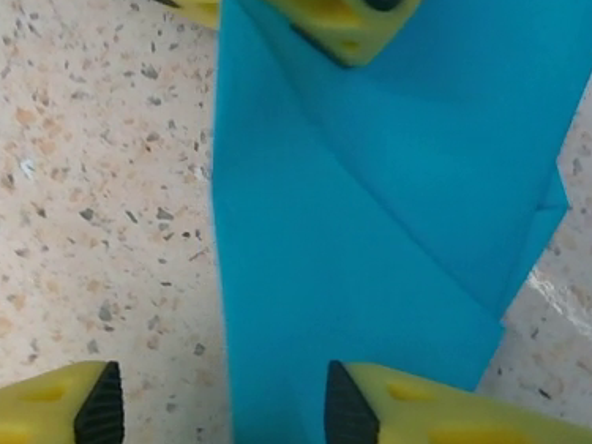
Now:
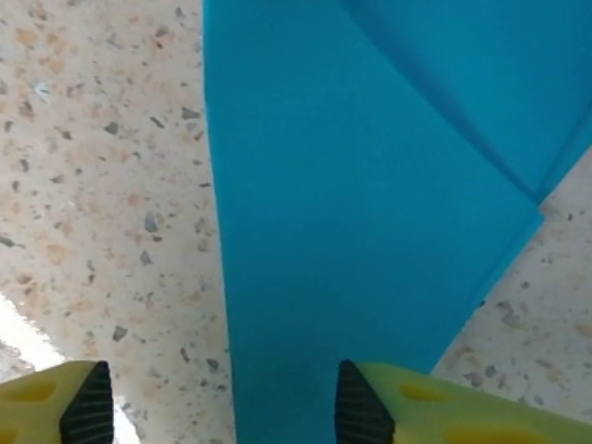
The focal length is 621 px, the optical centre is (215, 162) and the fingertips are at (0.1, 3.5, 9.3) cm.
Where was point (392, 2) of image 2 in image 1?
[361, 146]
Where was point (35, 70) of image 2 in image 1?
[26, 147]
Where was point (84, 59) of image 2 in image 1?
[75, 146]
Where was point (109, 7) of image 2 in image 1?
[109, 106]
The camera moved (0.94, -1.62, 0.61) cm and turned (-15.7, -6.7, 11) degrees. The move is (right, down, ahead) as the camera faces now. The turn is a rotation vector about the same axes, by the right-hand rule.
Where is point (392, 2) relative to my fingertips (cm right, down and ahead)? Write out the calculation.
Same point in image 1: (361, 146)
Lens distortion: small
With the camera's turn undone = (361, 146) rotated by (15.7, 6.7, -11) degrees = (427, -71)
Shift in y = -71 − 2 = -73 px
Pixels from centre = -71 − 162 = -233 px
Depth = (focal length × move down − pixels from centre × move ahead) / shift = (621 × (-1.62) − (-233) × 0.61) / (-73) = (-1006.02 − (-142.13)) / (-73) = -863.89 / (-73) = 11.8 cm
Right of the camera = (x − centre x) × depth / focal length = (392 − 215) × 11.8 / 621 = 3.4 cm
Down from the camera = (y − centre y) × depth / focal length = (2 − 162) × 11.8 / 621 = -3.0 cm
Offset = (right, down, depth) − fingertips = (3.4, -3.0, 11.8) − (0.1, 3.5, 9.3) = (3.3, -6.5, 2.5) cm
Would closing now pinch that exact spot? no
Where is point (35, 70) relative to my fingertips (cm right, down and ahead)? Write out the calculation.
Same point in image 1: (26, 147)
Lens distortion: small
With the camera's turn undone = (26, 147) rotated by (15.7, 6.7, -11) degrees = (82, 6)
Shift in y = 6 − 70 = -64 px
Pixels from centre = 6 − 162 = -156 px
Depth = (focal length × move down − pixels from centre × move ahead) / shift = (621 × (-1.62) − (-156) × 0.61) / (-64) = (-1006.02 − (-95.16)) / (-64) = -910.86 / (-64) = 14.2 cm
Right of the camera = (x − centre x) × depth / focal length = (35 − 215) × 14.2 / 621 = -4.1 cm
Down from the camera = (y − centre y) × depth / focal length = (70 − 162) × 14.2 / 621 = -2.1 cm
Offset = (right, down, depth) − fingertips = (-4.1, -2.1, 14.2) − (0.1, 3.5, 9.3) = (-4.2, -5.6, 4.9) cm
Would closing now pinch that exact spot? no
